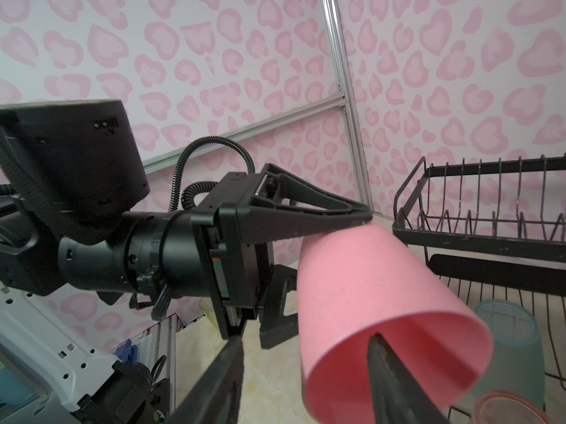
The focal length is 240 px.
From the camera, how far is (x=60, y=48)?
1.754 feet

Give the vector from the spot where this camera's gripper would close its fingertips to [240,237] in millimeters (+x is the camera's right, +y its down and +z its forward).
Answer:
(-31, -38, 33)

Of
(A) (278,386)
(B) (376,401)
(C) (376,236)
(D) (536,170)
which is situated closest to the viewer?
(B) (376,401)

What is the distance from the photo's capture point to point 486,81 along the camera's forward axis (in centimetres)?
43.1

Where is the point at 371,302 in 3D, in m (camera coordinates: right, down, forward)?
(0.036, 0.034, 0.092)

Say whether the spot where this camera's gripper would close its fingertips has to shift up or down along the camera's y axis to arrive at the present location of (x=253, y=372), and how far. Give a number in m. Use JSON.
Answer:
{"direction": "down", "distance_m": 0.242}

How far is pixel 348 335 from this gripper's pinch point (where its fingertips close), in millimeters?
19

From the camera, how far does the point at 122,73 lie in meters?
0.58

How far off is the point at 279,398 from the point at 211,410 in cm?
42.4

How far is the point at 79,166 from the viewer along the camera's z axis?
0.14 metres

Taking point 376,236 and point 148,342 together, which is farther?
point 148,342

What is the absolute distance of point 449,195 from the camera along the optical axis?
586mm

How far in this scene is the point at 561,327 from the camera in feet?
1.09

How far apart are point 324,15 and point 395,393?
870mm

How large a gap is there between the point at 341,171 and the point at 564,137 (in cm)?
54.9

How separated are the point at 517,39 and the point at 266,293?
22.06 inches

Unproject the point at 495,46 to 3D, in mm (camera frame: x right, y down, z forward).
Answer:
(386, -281, 401)

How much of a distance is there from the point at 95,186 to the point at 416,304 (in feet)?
0.57

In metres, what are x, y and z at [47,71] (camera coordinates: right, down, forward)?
(-0.485, -0.272, 0.536)

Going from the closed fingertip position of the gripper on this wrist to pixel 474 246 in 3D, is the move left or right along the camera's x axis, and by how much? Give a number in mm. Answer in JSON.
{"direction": "right", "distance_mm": 182}

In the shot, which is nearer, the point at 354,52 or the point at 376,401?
the point at 376,401

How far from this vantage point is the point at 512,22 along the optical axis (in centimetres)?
37.1

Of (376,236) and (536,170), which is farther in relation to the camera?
(536,170)

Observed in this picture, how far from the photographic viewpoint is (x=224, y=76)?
0.65m

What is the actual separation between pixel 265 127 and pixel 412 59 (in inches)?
15.90

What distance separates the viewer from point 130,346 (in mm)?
626

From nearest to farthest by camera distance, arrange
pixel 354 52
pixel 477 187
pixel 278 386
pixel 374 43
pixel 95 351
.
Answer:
pixel 95 351 → pixel 278 386 → pixel 477 187 → pixel 374 43 → pixel 354 52
